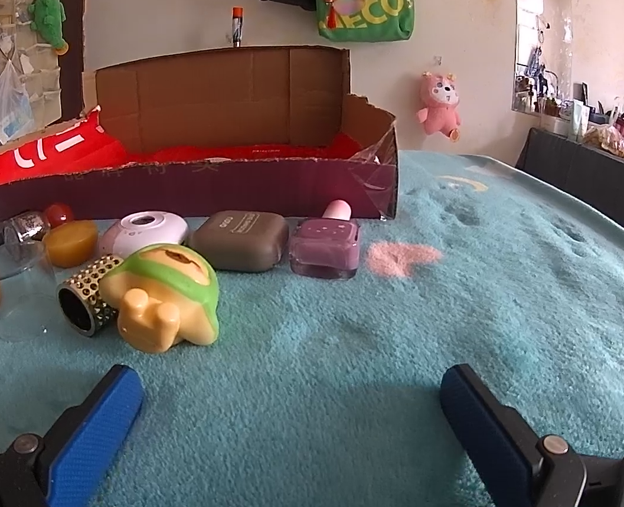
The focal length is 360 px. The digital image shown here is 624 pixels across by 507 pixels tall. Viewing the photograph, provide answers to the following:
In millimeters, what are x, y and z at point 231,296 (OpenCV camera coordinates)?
(-36, 19, 160)

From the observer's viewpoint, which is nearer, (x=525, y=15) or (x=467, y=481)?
(x=467, y=481)

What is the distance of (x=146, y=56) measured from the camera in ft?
3.79

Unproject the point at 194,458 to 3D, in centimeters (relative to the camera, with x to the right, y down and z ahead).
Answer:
(-3.2, 5.6, 8.4)

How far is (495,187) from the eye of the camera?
0.36 metres

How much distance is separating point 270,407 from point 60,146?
0.42 meters

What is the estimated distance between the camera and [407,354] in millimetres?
127

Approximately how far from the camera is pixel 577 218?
28.7 centimetres

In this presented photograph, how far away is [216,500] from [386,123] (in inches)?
9.35

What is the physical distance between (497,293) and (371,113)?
18.3cm

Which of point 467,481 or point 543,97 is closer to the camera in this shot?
point 467,481

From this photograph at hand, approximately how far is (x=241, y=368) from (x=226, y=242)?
7.6 centimetres

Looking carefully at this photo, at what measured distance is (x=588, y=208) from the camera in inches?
11.57

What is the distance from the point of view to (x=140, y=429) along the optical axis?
9.0cm

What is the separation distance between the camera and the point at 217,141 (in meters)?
0.46

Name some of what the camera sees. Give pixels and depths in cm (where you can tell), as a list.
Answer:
- box (195, 190): 23.1 cm
- clear glass (17, 291)
- toy (166, 294): 11.2 cm

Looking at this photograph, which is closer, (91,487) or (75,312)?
(91,487)

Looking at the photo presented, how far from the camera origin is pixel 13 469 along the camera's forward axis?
45 mm
